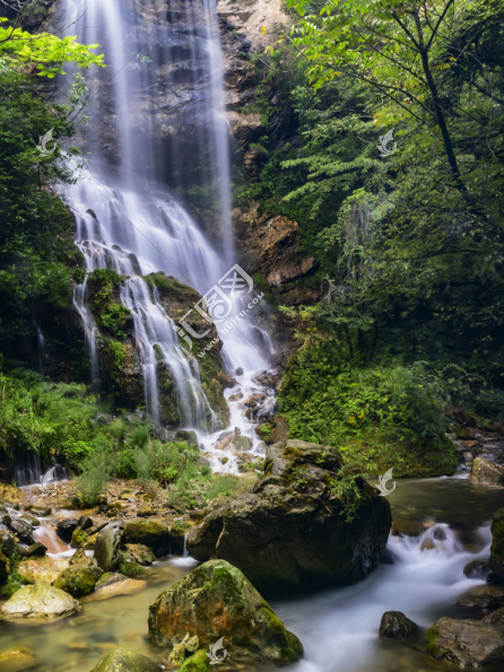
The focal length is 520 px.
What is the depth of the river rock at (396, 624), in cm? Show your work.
Edges: (378, 630), (419, 630)
True span ≈ 33.7 cm
Apparent span = 419 − 378 = 41 px
Distance from the camera = focal length × true span / apparent span = 520 × 33.7 / 41 = 427.4 cm
